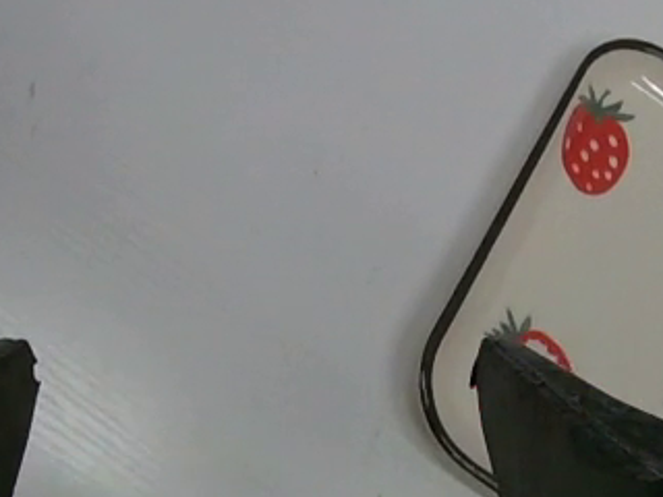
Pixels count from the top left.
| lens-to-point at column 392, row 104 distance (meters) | 0.419 |
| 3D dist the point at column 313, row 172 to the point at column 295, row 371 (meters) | 0.097 |
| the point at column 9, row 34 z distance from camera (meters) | 0.371 |
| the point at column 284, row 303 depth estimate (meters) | 0.372 |
